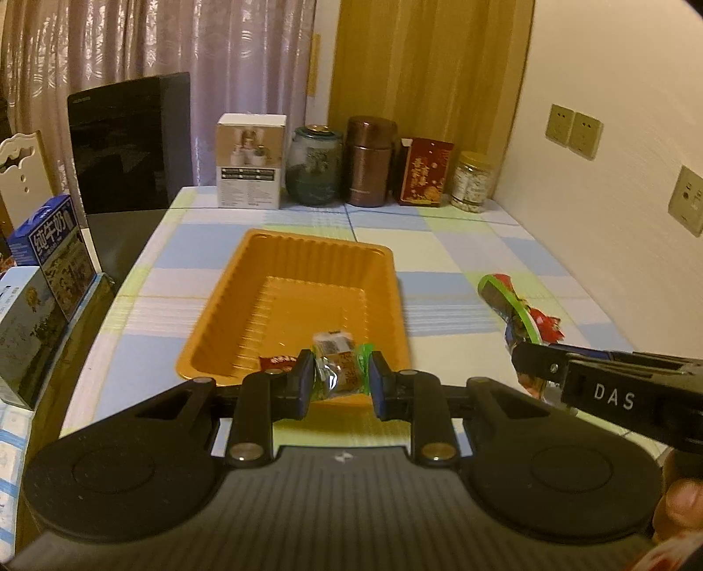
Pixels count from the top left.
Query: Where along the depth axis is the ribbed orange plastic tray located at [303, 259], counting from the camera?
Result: Close to 0.474 m.
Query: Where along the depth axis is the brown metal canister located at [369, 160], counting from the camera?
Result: Close to 0.668 m.
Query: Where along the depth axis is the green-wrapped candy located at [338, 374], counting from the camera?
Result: Close to 0.148 m.
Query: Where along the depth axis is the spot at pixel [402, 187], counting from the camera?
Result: Close to 0.721 m.
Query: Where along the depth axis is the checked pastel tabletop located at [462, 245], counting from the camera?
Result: Close to 0.633 m.
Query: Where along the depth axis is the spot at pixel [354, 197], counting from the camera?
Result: Close to 0.718 m.
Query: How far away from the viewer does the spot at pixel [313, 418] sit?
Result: 0.307 m, roughly.
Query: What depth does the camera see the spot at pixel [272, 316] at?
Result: Looks like 0.420 m.
